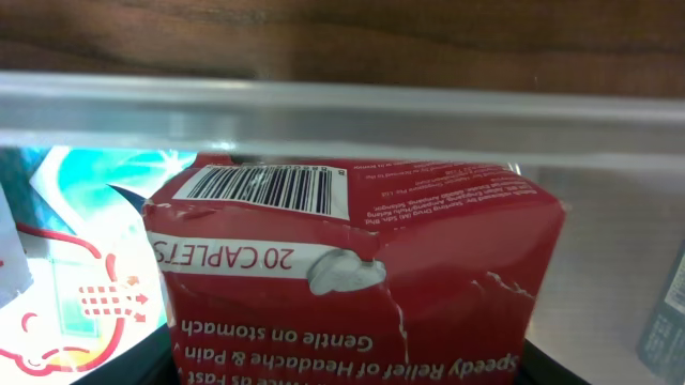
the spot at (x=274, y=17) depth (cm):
11.7
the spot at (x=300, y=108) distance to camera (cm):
12.4
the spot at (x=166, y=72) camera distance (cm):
12.2
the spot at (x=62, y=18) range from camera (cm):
11.7
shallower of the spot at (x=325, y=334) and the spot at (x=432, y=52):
spot at (x=325, y=334)
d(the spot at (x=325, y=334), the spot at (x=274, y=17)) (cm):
10.5
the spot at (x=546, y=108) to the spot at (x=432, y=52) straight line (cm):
4.8
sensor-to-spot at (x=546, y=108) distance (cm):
12.7
